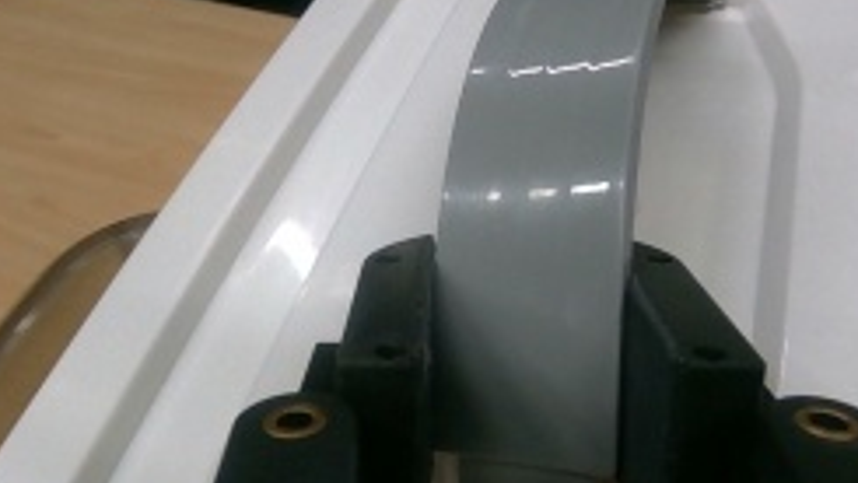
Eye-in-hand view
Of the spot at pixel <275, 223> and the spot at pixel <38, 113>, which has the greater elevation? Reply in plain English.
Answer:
The one that's higher is the spot at pixel <275, 223>.
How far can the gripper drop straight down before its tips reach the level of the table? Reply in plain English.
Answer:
The tool tip's height over the table is 7.9 inches.
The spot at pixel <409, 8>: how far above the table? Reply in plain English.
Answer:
Measured up from the table, the spot at pixel <409, 8> is at 7.2 inches.
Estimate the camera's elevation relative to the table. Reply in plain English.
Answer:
The lens's height over the table is 11.3 inches.
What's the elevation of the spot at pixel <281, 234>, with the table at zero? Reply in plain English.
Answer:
The spot at pixel <281, 234> is 6.9 inches above the table.
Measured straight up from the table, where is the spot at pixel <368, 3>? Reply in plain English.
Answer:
Relative to the table, the height of the spot at pixel <368, 3> is 7.4 inches.
